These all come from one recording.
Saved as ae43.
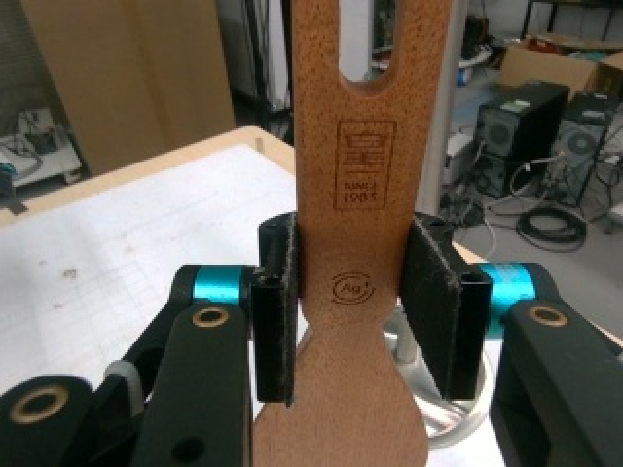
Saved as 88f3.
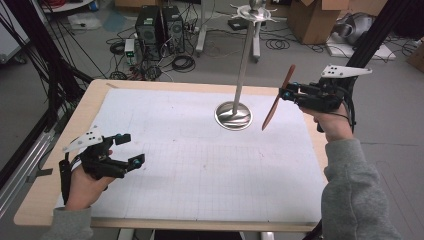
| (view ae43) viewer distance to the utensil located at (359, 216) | 90 millimetres |
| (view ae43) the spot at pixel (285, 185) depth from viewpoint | 642 millimetres |
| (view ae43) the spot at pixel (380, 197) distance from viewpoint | 88 millimetres |
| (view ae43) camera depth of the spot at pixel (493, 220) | 1587 millimetres |
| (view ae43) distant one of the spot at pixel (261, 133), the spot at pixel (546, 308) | the spot at pixel (261, 133) |
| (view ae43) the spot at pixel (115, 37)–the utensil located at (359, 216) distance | 1960 millimetres |
